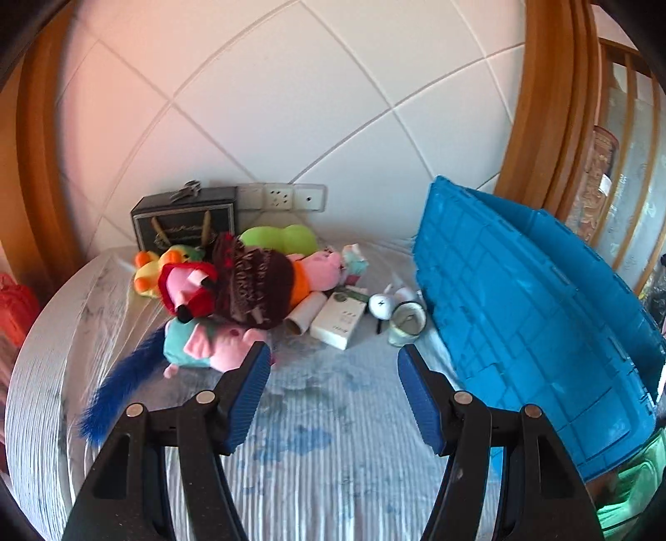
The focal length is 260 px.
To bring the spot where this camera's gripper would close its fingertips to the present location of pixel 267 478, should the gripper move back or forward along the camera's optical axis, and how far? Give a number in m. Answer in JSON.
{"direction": "forward", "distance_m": 0.150}

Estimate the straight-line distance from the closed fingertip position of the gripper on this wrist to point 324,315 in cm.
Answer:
39.2

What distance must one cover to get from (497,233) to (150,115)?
0.829m

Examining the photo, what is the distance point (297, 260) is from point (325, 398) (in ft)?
0.949

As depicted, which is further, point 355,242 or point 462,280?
point 355,242

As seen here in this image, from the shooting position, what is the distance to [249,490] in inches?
10.27

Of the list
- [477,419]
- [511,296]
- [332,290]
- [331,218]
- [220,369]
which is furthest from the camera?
[331,218]

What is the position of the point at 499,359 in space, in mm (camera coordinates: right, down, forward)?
(244, 115, 301)

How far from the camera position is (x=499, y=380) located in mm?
293

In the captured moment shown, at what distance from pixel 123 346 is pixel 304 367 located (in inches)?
15.58

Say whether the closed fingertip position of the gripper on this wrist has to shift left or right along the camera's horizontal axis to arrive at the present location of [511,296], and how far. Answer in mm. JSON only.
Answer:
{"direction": "right", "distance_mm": 244}

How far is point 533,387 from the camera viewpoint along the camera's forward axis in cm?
21.9

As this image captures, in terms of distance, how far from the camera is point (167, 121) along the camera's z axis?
476mm

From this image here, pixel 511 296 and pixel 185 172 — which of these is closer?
pixel 511 296

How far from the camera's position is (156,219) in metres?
0.494

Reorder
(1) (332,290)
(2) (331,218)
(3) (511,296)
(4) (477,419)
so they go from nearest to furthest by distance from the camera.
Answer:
(4) (477,419) → (3) (511,296) → (1) (332,290) → (2) (331,218)

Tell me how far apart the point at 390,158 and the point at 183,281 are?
0.605 meters

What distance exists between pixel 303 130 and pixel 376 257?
0.441 metres

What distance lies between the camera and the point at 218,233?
0.562 meters

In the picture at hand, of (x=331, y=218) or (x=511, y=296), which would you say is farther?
(x=331, y=218)

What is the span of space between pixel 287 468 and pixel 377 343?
1.022ft

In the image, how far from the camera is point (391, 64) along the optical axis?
0.481m

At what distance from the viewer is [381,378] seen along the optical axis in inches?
18.15

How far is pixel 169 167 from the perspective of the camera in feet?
1.831

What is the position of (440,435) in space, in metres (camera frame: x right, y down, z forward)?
(0.034, 0.048, 0.064)

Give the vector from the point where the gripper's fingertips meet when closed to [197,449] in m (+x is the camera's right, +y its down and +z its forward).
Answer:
(-0.037, 0.013, -0.077)

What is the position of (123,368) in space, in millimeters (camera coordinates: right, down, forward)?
(-385, 163, 335)
